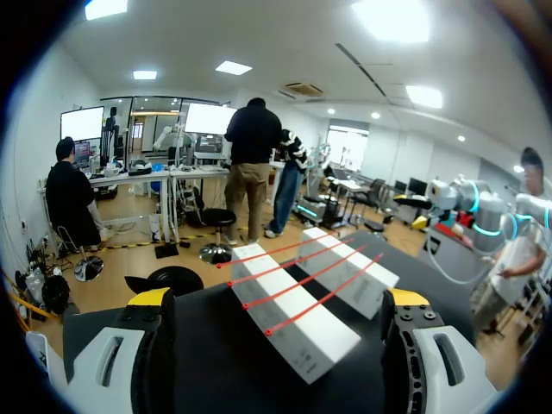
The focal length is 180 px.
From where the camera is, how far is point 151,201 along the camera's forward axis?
2574mm

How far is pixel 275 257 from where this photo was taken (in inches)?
73.77

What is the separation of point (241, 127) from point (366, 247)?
1.357 meters

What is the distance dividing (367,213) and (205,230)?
353.7 centimetres

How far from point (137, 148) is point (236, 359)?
5812 mm

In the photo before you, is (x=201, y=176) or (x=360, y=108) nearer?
(x=201, y=176)

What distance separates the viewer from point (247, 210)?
9.922 feet

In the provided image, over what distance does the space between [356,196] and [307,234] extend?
2.914 meters

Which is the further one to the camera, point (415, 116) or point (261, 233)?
point (415, 116)

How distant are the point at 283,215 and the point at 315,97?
3632mm

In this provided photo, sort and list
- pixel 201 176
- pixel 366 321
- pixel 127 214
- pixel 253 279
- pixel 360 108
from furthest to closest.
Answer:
pixel 360 108
pixel 127 214
pixel 201 176
pixel 366 321
pixel 253 279

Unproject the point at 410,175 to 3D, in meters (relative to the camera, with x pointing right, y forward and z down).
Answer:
(3.389, 3.831, -0.985)

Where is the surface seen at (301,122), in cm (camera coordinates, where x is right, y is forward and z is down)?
(64.3, 504.7, -277.0)

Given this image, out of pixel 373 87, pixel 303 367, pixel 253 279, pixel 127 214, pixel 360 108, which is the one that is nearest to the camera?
pixel 303 367

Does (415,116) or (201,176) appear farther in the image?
(415,116)

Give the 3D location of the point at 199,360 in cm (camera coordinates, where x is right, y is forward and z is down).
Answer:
(-13.3, 20.6, 24.2)

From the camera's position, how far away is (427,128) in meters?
2.926

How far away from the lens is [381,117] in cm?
362.8

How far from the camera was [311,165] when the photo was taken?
292.2 centimetres

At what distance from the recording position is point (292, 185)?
6.670ft

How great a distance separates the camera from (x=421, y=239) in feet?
10.116

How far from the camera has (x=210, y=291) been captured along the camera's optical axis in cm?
36.3

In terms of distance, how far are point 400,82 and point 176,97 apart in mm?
5508
